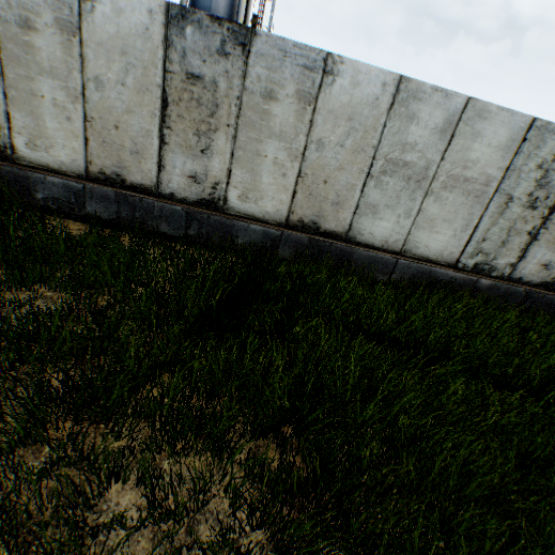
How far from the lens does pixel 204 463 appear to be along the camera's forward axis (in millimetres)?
3209

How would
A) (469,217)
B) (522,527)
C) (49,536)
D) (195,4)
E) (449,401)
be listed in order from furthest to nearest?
(195,4)
(469,217)
(449,401)
(522,527)
(49,536)

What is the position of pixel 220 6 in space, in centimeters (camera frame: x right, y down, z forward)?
(-311, -1511, 1958)

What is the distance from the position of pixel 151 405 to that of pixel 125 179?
4564 mm

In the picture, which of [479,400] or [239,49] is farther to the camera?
[239,49]

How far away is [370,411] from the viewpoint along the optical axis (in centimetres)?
357

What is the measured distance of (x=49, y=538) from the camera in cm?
251

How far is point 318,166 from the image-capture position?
614cm

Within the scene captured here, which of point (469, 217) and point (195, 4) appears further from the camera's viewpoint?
point (195, 4)

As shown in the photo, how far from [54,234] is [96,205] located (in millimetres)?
1048

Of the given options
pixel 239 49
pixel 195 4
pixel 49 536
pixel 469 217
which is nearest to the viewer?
pixel 49 536

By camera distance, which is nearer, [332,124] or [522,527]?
[522,527]

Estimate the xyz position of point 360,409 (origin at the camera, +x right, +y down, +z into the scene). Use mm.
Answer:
(995, 1557, 3974)

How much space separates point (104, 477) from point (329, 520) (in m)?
1.83

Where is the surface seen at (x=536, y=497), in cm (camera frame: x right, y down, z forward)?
(244, 208, 307)

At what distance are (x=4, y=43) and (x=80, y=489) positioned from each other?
6472 mm

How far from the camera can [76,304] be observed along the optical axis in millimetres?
4582

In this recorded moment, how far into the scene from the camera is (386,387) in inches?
162

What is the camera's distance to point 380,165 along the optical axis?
6.09 meters

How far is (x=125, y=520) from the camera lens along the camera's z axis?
2576 mm

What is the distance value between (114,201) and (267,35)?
387 cm

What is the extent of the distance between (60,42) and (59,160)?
1820mm

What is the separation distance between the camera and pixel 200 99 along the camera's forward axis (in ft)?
18.8
